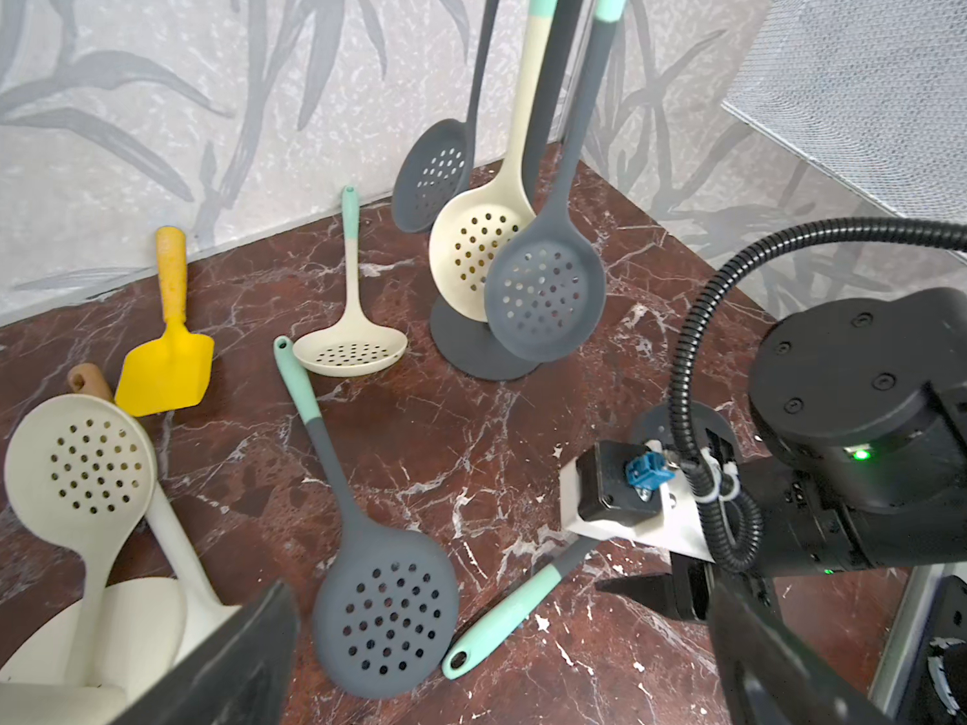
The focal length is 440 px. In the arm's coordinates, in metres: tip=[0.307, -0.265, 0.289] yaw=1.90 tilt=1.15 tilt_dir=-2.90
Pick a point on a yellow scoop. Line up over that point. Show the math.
Yellow scoop: at (165, 377)
Going straight down, the gripper lands at: (427, 690)
Error right in the image ≈ -0.247 m
Error up in the image ≈ 0.202 m
Image right, in the arm's axes = (cos(yaw), sin(yaw)) = (cos(1.90), sin(1.90)) = (-0.323, 0.946)
Image up, in the arm's axes = (-sin(yaw), cos(yaw)) = (-0.946, -0.323)
Move = error right · image right + error up · image up = -0.247 · (-0.323, 0.946) + 0.202 · (-0.946, -0.323) = (-0.111, -0.299) m
Goal = tip + move = (0.307, -0.265) + (-0.111, -0.299) = (0.196, -0.564) m
Length of the move = √((-0.111)² + (-0.299)²) = 0.319 m
Lined up before the move (within 0.02 m)? 0.319 ≥ 0.02, so no
